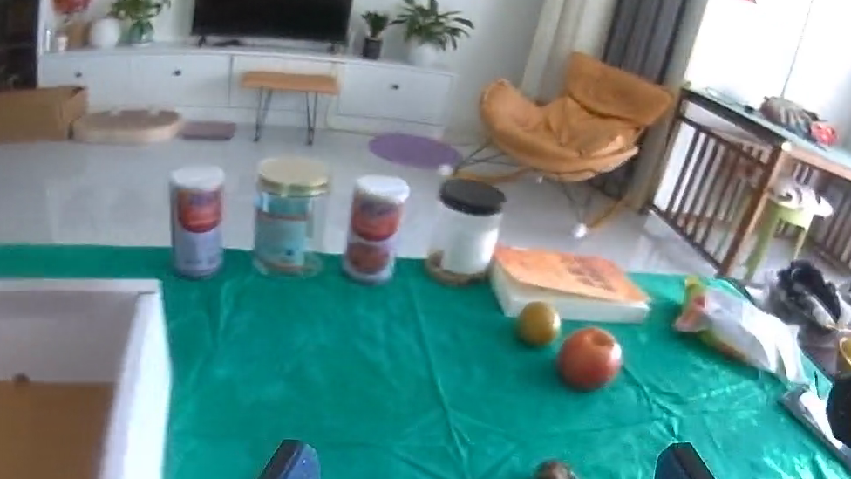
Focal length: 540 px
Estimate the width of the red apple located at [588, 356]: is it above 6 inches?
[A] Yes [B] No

B

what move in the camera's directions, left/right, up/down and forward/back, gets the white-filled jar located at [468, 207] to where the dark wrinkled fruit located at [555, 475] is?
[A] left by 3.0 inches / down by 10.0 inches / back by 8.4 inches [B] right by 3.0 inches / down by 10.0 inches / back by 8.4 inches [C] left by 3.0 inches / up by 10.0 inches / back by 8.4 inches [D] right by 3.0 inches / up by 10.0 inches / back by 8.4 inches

B

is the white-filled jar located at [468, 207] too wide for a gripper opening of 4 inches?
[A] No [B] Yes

A

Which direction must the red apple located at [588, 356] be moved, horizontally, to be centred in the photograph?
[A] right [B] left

B

